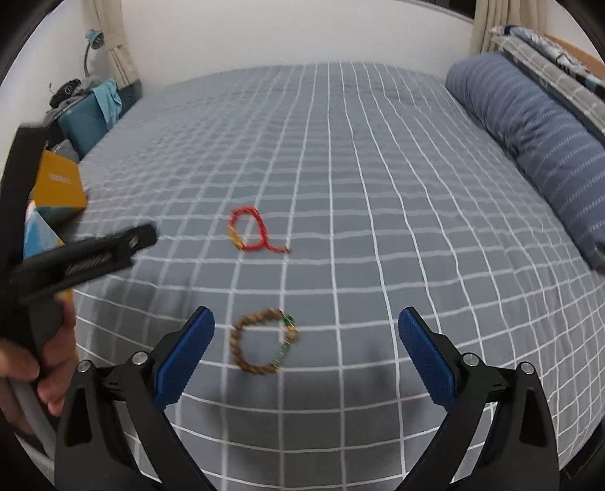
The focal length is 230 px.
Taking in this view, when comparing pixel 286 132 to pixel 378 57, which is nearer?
pixel 286 132

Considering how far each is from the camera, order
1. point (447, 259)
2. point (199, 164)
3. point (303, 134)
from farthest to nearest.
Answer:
point (303, 134)
point (199, 164)
point (447, 259)

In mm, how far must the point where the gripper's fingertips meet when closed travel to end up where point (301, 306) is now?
81

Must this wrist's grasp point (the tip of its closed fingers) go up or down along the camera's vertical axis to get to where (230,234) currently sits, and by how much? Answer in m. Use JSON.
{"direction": "up", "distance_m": 0.051}

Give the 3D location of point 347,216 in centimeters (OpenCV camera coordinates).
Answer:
(4.8, -3.6, 28.3)

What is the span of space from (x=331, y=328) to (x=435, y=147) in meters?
0.450

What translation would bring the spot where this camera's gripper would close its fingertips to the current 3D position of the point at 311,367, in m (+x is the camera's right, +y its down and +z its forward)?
(0.002, 0.063, 0.044)

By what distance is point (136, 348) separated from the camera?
0.580 feet

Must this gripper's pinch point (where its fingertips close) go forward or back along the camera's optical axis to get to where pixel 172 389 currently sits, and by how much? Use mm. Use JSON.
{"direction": "back", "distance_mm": 69}

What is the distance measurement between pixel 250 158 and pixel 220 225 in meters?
0.170

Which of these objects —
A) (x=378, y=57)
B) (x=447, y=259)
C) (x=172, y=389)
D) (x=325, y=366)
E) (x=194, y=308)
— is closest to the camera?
(x=172, y=389)

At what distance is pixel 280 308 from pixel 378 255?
116 mm

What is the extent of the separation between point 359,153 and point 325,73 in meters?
0.556

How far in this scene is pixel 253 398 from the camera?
6.18 inches

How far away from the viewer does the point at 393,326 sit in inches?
7.54

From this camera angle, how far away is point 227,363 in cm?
17.4

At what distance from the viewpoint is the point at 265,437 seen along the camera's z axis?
137 mm

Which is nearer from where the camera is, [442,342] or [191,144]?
[442,342]

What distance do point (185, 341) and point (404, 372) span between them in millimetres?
171

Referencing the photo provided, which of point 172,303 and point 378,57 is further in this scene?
point 378,57

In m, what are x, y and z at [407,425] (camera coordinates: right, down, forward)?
(0.082, 0.147, 0.136)

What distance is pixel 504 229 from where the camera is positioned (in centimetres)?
26.1

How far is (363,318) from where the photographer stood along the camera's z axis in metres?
0.198

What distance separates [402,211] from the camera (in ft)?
0.945

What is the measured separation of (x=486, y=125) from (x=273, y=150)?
0.669 m

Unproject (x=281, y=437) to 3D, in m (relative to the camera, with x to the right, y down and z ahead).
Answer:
(-0.021, 0.151, 0.136)

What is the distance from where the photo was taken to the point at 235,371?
0.559 ft
